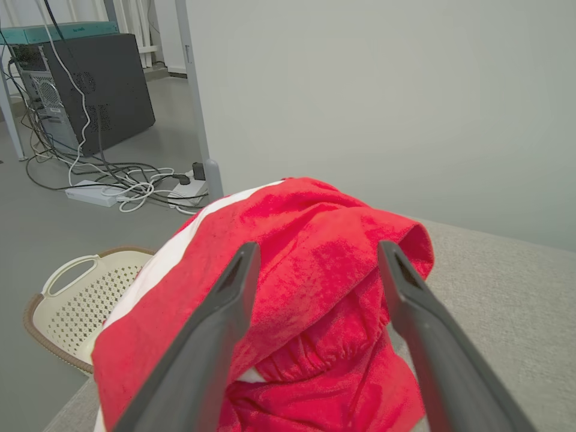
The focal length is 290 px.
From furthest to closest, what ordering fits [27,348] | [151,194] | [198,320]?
1. [151,194]
2. [27,348]
3. [198,320]

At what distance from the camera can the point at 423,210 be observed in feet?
2.075

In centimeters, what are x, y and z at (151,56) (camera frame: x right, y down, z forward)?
(-115.8, -137.1, 269.9)

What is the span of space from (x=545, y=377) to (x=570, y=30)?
0.517 metres

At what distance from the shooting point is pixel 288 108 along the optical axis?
66.0cm

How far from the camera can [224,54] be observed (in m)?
0.662

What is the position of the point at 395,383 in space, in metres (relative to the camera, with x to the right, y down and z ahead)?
(0.066, 0.104, 0.168)

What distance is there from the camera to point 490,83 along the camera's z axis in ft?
1.535

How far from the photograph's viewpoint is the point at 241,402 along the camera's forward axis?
16.3 centimetres

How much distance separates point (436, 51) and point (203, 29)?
0.477m

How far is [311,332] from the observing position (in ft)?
0.491

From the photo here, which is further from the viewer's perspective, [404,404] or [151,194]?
[151,194]

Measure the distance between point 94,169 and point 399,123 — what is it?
48.09 inches

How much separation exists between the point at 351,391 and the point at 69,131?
149.0 centimetres

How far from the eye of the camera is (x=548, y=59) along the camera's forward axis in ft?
1.362

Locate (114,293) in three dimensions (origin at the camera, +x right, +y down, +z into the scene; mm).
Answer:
(-371, 169, 671)

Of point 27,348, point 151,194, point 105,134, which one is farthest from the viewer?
point 105,134

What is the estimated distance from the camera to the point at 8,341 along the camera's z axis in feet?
2.111

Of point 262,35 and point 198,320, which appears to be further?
point 262,35

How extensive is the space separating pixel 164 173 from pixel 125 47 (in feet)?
2.043

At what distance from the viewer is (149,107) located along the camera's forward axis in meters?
1.585

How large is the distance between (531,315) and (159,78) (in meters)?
3.049

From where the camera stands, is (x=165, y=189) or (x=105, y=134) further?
(x=105, y=134)
